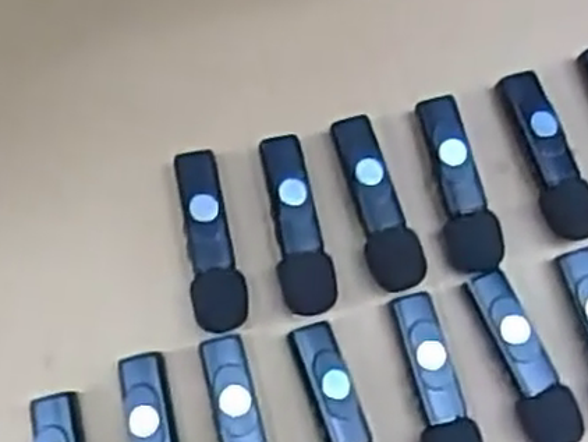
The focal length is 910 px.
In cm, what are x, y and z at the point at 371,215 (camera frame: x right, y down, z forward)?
(2.8, -0.2, 32.5)

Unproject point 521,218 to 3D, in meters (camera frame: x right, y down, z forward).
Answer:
(0.085, -0.001, 0.339)

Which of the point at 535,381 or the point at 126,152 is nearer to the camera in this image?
the point at 535,381

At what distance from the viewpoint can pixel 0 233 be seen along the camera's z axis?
0.338 metres

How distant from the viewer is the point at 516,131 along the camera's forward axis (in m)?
0.337

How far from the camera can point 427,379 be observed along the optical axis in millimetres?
311

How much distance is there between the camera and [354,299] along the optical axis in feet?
1.096

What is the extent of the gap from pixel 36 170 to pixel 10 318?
0.055m

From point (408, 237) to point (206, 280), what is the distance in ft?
0.239

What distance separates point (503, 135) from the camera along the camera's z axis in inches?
13.54

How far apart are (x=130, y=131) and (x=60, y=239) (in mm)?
47

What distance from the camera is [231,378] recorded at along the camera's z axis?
1.022ft

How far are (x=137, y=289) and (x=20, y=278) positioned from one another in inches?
1.71

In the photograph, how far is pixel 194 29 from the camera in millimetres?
348

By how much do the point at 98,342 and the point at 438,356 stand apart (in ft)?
0.395

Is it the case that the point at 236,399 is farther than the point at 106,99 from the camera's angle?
No

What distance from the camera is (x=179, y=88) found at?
1.131 feet

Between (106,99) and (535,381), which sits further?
(106,99)

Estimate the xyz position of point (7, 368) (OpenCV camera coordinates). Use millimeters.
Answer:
(-102, 52, 327)

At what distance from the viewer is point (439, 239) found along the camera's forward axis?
333 mm

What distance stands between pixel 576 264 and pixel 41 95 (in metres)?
0.207
